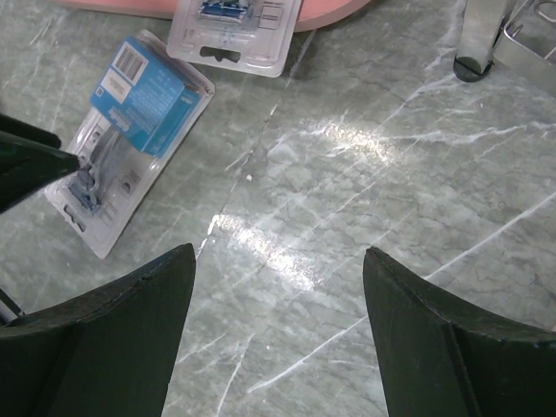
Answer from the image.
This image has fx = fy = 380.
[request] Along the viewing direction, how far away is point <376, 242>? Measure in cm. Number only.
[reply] 26.9
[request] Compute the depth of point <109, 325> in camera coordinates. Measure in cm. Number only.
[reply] 8.3
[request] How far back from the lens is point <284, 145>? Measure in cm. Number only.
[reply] 29.6
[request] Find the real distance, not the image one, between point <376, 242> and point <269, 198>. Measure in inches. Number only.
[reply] 3.5
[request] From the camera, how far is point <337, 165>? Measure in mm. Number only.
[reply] 280
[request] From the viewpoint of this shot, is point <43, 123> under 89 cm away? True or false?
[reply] true
